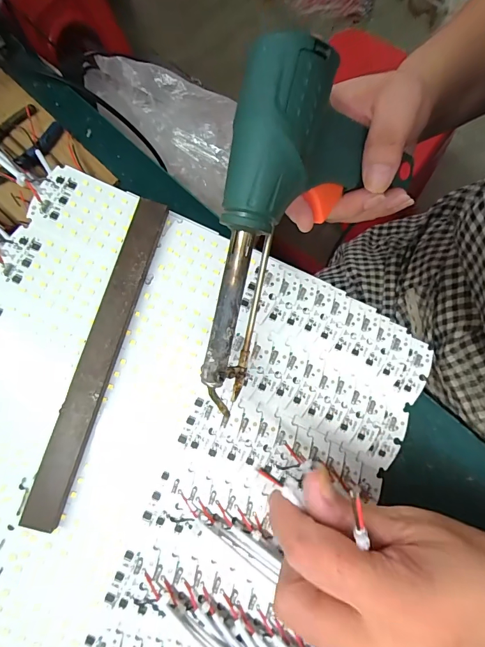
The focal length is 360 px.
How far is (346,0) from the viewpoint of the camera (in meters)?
1.200

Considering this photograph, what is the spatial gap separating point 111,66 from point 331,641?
620 mm

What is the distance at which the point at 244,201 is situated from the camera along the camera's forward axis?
0.566ft

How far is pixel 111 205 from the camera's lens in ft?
0.837

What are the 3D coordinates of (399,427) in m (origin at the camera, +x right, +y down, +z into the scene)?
(0.113, 0.075, 0.259)

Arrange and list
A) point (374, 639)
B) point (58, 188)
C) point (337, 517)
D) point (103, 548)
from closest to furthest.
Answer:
point (374, 639)
point (337, 517)
point (103, 548)
point (58, 188)

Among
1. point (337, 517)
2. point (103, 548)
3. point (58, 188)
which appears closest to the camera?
point (337, 517)

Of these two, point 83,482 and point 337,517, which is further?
point 83,482

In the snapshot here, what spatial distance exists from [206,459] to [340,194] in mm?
188

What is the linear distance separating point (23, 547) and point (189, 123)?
53.9 centimetres

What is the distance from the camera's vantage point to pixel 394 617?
0.137 m

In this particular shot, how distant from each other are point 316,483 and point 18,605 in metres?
0.195

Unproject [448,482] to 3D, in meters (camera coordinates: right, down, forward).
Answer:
(0.143, 0.110, 0.250)

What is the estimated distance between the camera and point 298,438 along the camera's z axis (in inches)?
9.83

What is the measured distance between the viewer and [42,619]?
0.214 metres

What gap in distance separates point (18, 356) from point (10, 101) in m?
0.248

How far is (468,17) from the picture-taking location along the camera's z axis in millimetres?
269

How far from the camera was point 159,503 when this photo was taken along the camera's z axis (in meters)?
0.228

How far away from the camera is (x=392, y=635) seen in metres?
0.136

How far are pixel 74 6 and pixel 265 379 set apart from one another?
105.1 centimetres

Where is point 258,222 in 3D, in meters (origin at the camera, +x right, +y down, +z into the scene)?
(0.008, -0.049, 0.176)

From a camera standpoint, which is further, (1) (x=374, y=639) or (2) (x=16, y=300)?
(2) (x=16, y=300)

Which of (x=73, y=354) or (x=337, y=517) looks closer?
(x=337, y=517)
